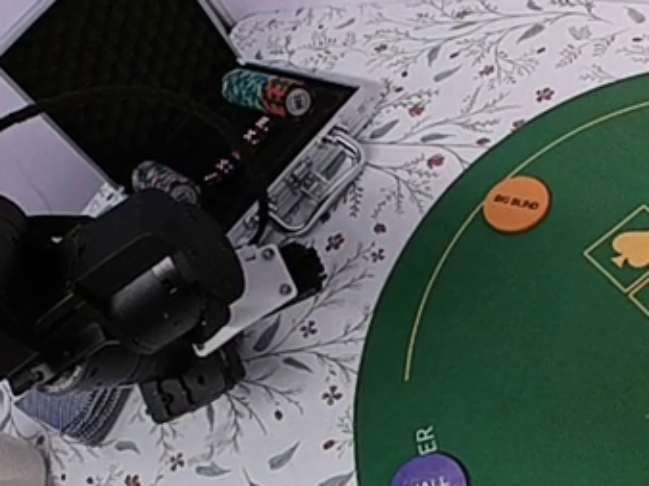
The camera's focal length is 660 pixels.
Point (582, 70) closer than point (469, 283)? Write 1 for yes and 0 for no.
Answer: 0
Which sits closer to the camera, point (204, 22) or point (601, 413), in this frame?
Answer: point (601, 413)
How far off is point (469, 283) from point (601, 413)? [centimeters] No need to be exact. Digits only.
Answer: 13
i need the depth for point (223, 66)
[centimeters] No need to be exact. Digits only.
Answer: 71
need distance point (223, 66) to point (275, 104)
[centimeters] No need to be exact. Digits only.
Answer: 12
